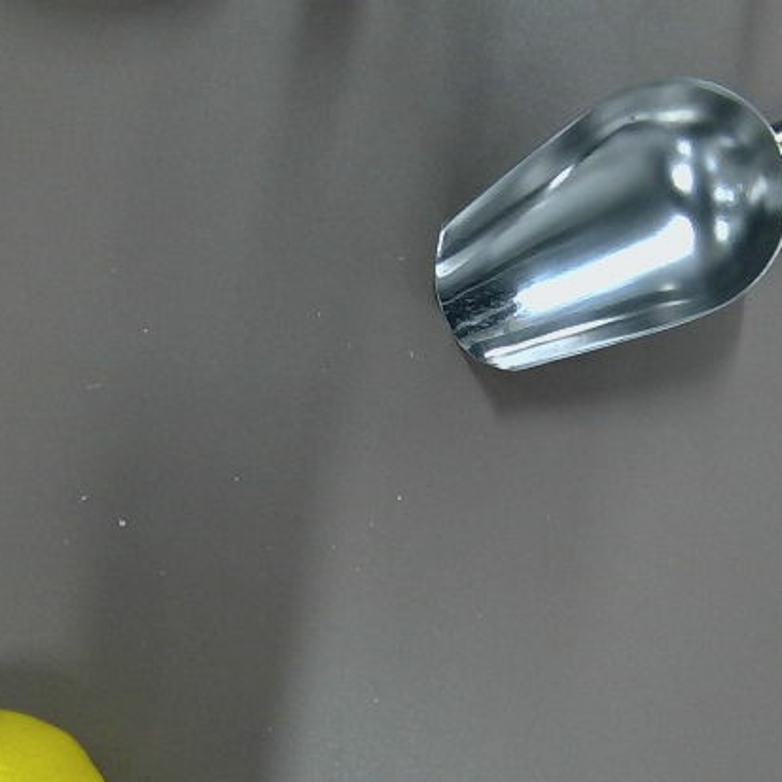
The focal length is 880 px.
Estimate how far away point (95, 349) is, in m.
0.377
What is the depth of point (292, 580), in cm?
37.4
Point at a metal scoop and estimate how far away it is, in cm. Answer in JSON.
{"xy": [618, 222], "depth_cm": 36.4}
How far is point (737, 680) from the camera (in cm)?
37.9
